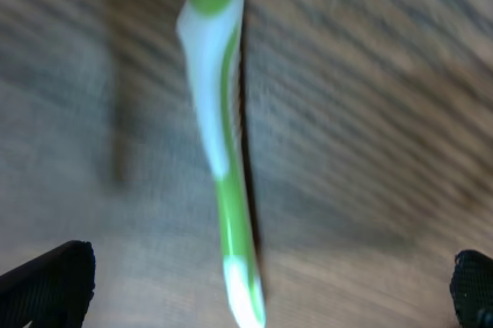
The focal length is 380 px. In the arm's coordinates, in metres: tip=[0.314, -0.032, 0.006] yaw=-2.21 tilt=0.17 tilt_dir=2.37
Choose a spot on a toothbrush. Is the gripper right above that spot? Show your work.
Toothbrush: at (209, 21)
Spot straight below the gripper: (269, 214)
Gap right in the picture ≈ -0.012 m
Gap up in the picture ≈ 0.057 m
Picture right, in the arm's axes = (cos(yaw), sin(yaw)) = (cos(-2.21), sin(-2.21)) = (-0.597, -0.803)
Picture up, in the arm's axes = (-sin(yaw), cos(yaw)) = (0.803, -0.597)
Move = gap right · picture right + gap up · picture up = -0.012 · (-0.597, -0.803) + 0.057 · (0.803, -0.597) = (0.053, -0.024) m
Goal = tip + move = (0.314, -0.032) + (0.053, -0.024) = (0.367, -0.056) m
Length of the move = √(0.053² + (-0.024)²) = 0.058 m
Lined up (within 0.02 m)? 0.058 ≥ 0.02, so no
